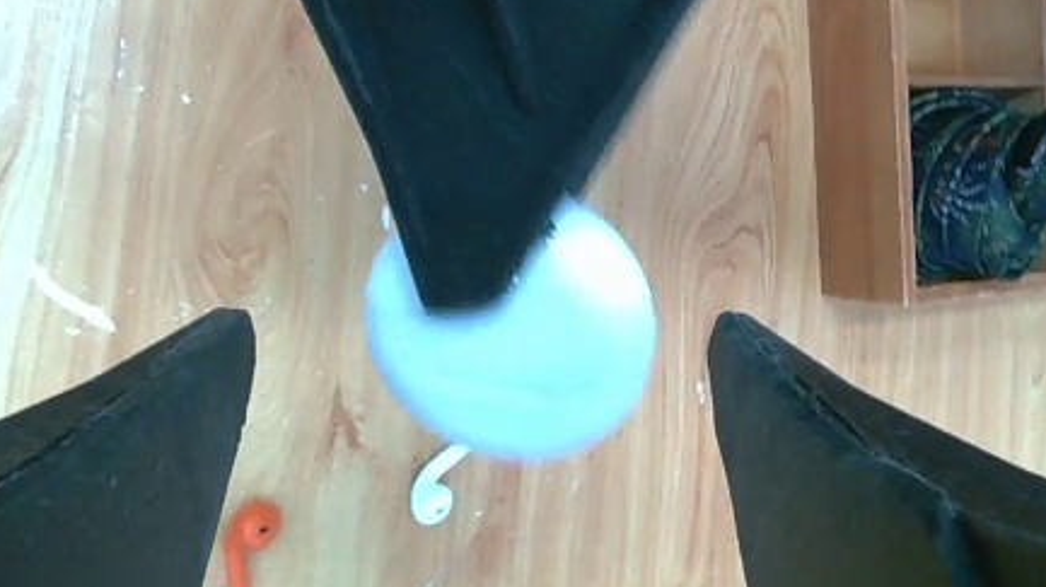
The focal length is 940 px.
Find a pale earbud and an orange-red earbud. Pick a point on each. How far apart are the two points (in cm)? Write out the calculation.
Pale earbud: at (433, 498), depth ≈ 33.8 cm
Orange-red earbud: at (254, 527), depth ≈ 30.8 cm
Difference across the image ≈ 5.6 cm
Depth difference = 33.8 - 30.8 = 3.0 cm
Straight-line distance = √(difference across the image² + depth difference²) = √(5.6² + 3.0²) = 6.4 cm
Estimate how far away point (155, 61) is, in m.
0.31
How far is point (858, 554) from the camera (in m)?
0.09
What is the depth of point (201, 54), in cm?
31.3
